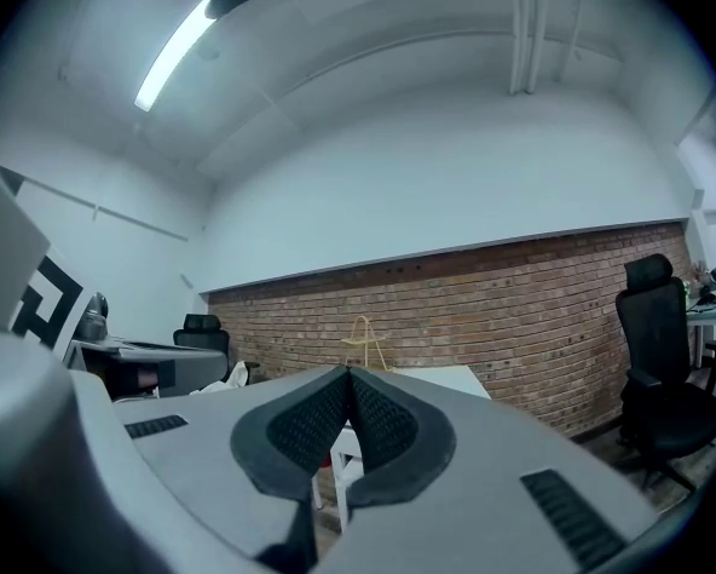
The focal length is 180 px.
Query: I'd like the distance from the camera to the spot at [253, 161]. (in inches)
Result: 73.3 in
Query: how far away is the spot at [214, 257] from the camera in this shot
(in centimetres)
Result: 182.6 cm
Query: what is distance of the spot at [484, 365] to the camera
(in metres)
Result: 0.917 m
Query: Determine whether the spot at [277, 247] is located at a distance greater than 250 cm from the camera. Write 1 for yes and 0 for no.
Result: 0
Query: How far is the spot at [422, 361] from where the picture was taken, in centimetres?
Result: 104.7 cm
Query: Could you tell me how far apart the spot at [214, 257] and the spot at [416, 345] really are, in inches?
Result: 90.5 in
